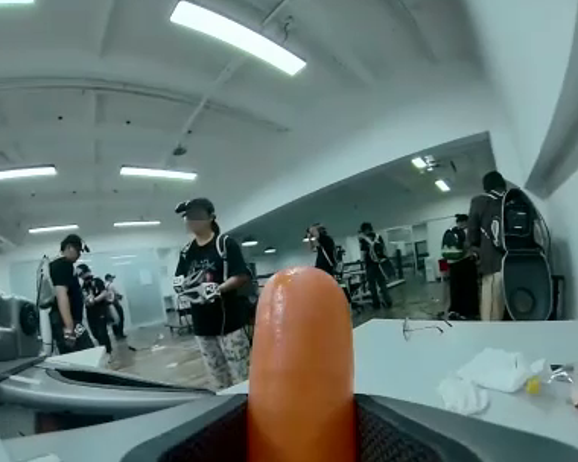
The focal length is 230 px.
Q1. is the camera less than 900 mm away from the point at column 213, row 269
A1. No

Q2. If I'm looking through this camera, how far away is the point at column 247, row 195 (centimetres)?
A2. 460.6 cm

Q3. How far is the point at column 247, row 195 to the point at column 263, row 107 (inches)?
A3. 71.8 in

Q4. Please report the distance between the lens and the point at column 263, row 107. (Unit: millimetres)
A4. 3188 mm

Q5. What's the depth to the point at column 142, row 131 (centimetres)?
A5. 332.1 cm

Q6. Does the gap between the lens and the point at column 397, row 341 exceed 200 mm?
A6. Yes

